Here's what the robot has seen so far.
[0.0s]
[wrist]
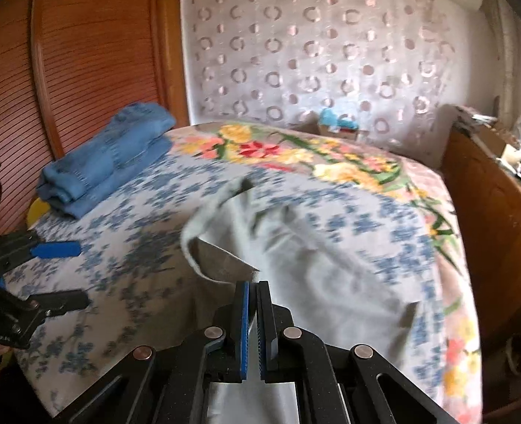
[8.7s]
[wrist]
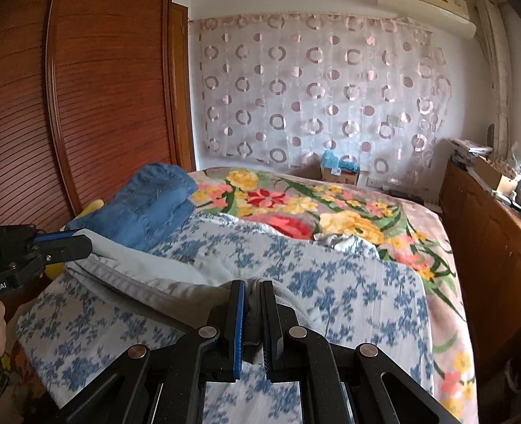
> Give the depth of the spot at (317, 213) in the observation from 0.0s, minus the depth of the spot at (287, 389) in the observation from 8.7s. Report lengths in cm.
9.1 cm
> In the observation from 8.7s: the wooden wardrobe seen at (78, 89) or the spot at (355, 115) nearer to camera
the wooden wardrobe seen at (78, 89)
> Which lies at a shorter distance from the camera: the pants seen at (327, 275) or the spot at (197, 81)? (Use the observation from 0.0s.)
the pants seen at (327, 275)
